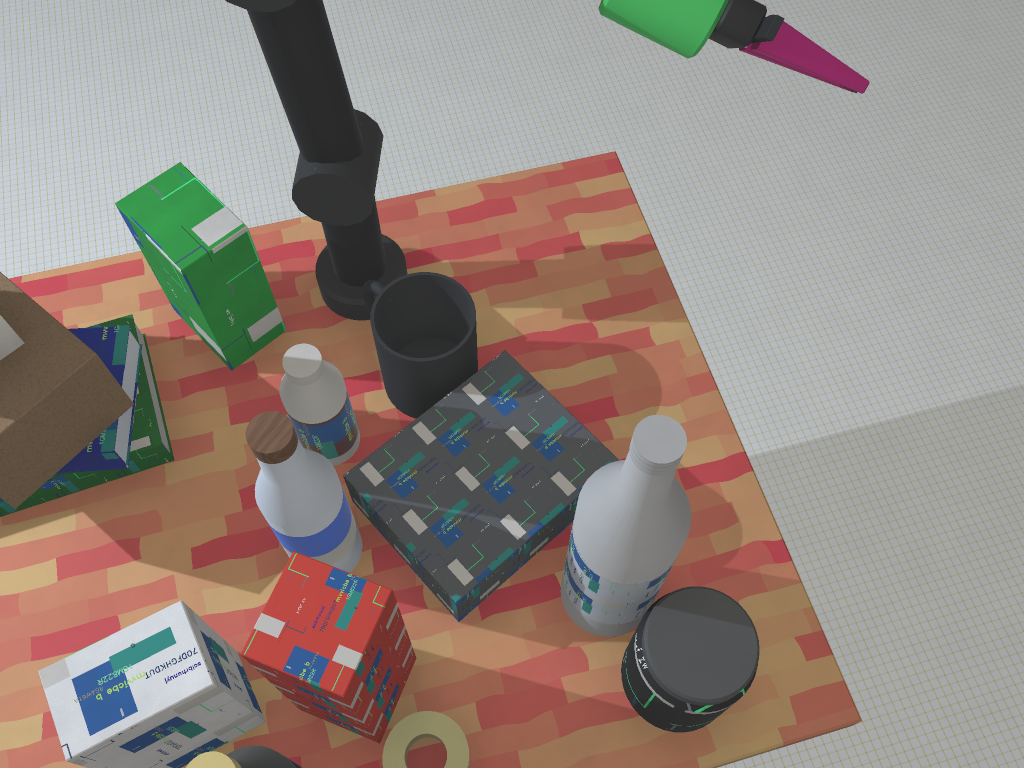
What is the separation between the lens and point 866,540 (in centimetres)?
153.8

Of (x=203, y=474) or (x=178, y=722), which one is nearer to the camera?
(x=178, y=722)

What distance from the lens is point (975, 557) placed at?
5.008 ft

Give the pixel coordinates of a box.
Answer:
[333,646]

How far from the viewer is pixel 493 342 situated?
2.973ft

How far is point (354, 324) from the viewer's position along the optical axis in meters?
0.91

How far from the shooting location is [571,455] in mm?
786

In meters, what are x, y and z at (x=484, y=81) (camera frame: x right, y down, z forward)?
(-0.058, -0.639, 2.008)

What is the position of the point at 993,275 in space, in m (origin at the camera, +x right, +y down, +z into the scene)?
(0.906, -0.204, 1.788)

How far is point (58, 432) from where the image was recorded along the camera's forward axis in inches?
28.96

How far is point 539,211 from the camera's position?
3.219 feet

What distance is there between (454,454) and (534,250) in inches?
10.56

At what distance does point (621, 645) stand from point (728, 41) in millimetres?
468

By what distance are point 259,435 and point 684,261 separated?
1.31m

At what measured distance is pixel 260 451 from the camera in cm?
59.8

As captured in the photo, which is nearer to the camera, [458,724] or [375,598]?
[375,598]

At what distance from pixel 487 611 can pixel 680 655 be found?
189mm

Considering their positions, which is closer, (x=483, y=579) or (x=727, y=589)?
(x=483, y=579)
